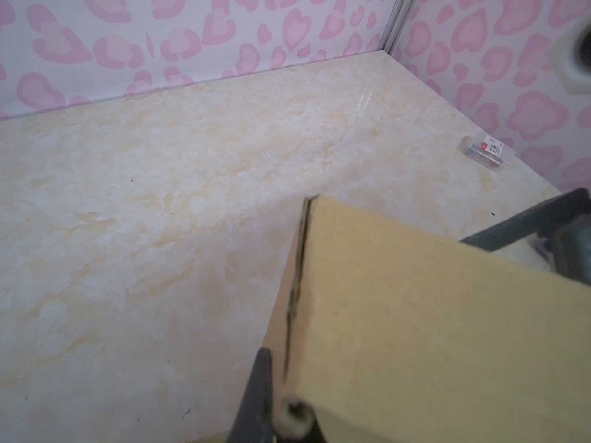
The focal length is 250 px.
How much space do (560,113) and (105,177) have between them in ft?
2.59

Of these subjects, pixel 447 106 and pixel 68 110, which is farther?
pixel 447 106

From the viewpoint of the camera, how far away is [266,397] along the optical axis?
0.225 ft

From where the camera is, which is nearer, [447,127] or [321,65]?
[447,127]

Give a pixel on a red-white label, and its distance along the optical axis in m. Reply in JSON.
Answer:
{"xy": [484, 153], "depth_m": 0.481}

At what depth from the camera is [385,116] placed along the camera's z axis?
0.52 metres

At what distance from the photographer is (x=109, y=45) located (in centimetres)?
38.5

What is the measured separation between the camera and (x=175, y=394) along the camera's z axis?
227mm

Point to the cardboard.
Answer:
[427,306]

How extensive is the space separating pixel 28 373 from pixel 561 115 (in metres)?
0.86

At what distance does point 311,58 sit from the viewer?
618 mm

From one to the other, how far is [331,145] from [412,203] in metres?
0.16

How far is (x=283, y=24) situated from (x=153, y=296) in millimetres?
547

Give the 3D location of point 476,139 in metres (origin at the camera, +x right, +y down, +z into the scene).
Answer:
(0.334, -0.143, 0.497)

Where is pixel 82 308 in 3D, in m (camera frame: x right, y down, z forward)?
(-0.227, 0.086, 0.245)

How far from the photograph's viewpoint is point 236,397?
236 millimetres

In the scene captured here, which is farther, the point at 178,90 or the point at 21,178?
the point at 178,90

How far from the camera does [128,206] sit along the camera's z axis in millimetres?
314

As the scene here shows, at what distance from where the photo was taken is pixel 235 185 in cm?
36.6
